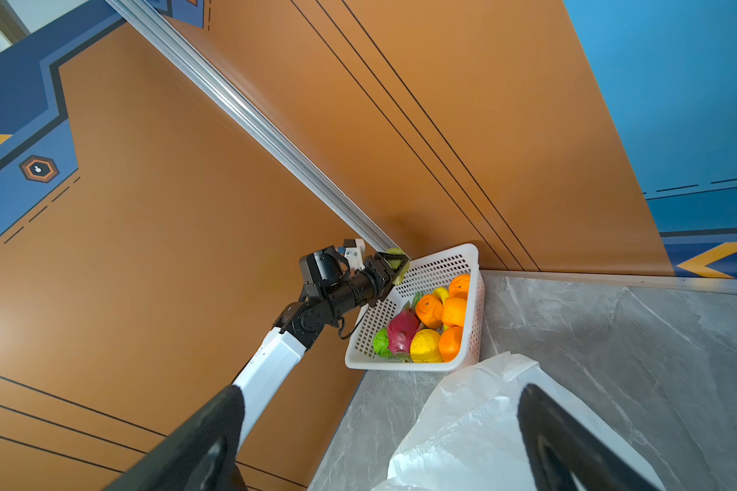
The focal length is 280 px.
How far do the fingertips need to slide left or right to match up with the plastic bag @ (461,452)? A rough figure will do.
right by 7cm
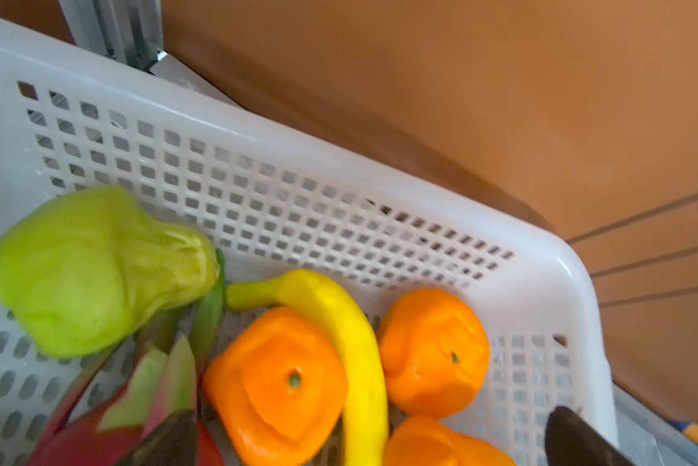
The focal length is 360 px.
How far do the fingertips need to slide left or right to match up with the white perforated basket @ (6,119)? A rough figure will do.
left by 16cm
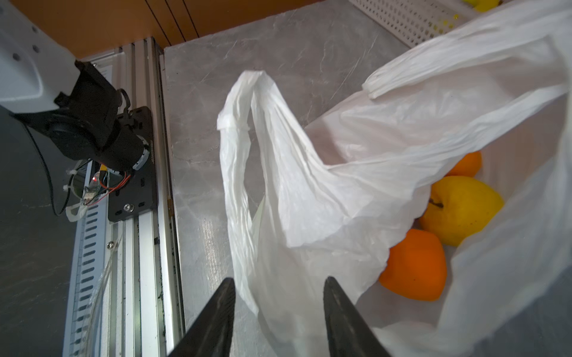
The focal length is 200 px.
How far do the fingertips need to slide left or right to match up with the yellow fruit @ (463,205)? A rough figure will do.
right by 20cm
